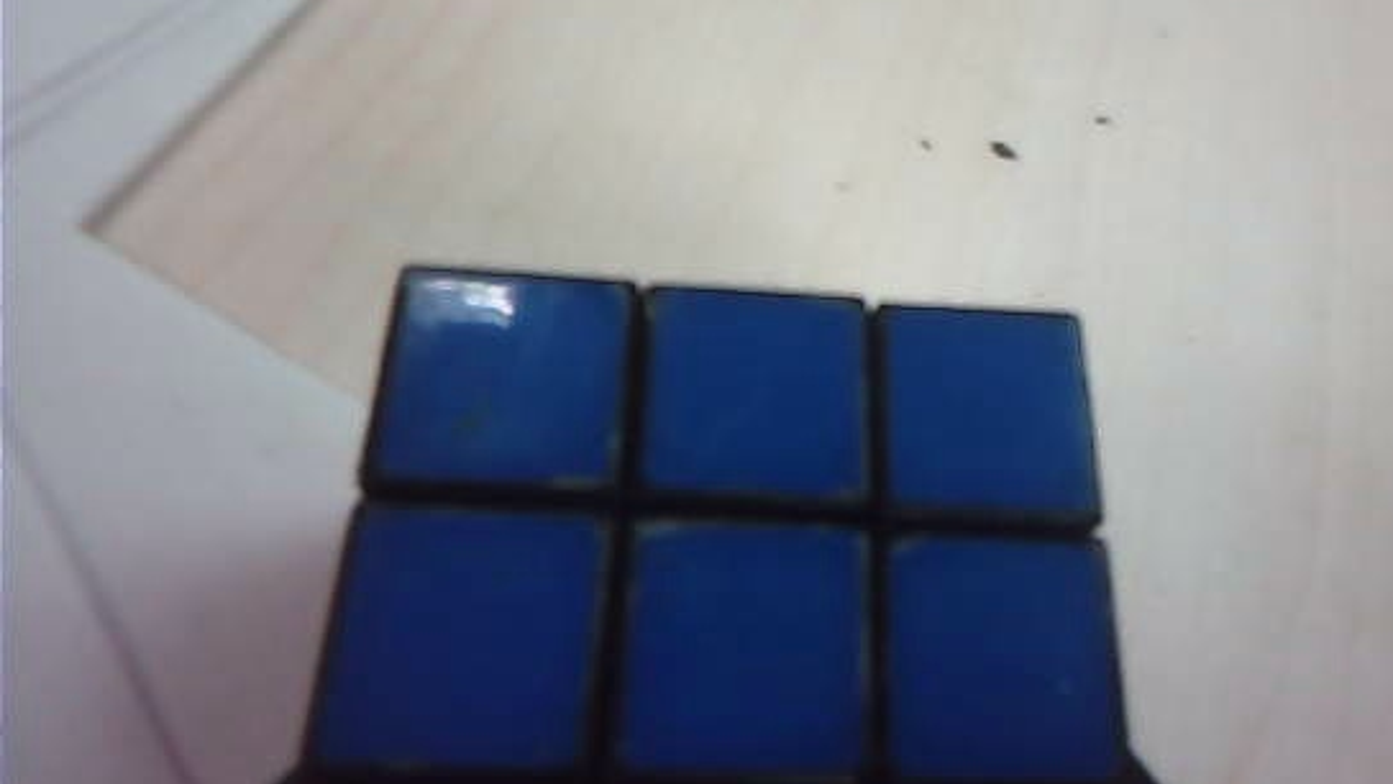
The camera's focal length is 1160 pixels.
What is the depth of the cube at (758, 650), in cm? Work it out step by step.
Real span ~ 1.6 cm
Edge pixels: (627, 648), (863, 652)
Apparent span = sqrt((863 - 627)**2 + (652 - 648)**2) = 236 px
Depth = focal length * real span / apparent span = 1160 * 1.6 / 236 = 7.9 cm
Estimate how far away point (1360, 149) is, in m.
0.233
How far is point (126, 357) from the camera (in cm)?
13.1
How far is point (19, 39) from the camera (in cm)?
14.1
